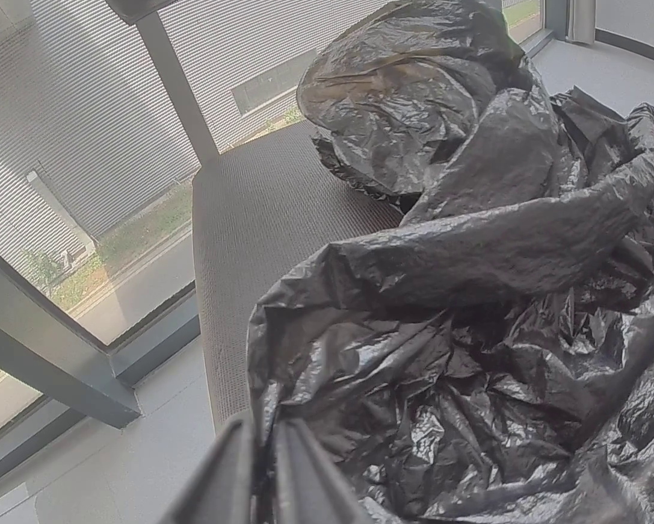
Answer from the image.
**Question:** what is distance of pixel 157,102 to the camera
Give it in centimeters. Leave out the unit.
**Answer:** 44.4

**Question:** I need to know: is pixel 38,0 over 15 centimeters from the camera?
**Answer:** Yes.

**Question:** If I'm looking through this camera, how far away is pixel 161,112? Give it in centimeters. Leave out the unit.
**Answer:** 45.9

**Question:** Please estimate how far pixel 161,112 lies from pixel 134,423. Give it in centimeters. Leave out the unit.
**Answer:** 63.7

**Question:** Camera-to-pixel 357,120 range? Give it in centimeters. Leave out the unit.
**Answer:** 16.8

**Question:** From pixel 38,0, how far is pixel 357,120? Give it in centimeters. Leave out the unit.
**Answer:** 50.7

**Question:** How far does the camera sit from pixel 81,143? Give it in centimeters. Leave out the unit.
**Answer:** 38.1

